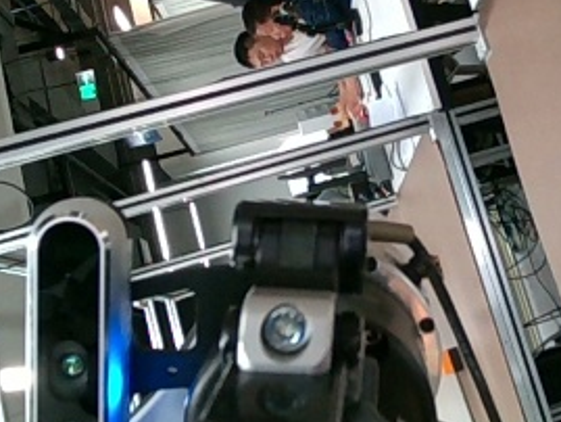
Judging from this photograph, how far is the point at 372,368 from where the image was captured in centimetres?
16.0

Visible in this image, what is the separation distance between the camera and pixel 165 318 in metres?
0.19

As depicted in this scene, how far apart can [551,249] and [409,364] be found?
117.1 cm

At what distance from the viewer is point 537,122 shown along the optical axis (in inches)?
45.35

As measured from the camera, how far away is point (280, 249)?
140 millimetres

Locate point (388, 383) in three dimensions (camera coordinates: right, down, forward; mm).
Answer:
(22, 34, 163)

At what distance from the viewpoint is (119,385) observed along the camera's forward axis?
161mm

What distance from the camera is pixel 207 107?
1.35 metres

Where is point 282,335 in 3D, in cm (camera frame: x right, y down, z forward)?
(0.1, 1.9, 12.9)

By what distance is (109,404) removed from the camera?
159mm

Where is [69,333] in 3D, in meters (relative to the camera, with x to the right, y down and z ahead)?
(-0.040, 0.023, 0.165)

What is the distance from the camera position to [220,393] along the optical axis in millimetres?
126

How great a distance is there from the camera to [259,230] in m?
0.14
